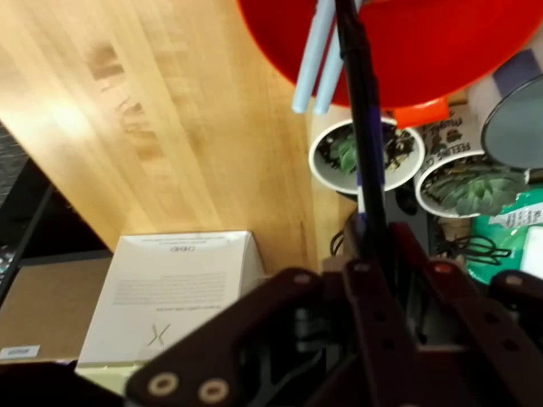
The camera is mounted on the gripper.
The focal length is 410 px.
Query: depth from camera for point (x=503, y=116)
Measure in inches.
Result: 7.8 inches
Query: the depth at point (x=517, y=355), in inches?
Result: 3.1 inches
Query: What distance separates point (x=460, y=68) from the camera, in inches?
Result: 8.3 inches
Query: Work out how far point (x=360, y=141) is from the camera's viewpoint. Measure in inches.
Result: 5.6 inches
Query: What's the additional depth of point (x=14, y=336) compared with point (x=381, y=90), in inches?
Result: 29.7 inches
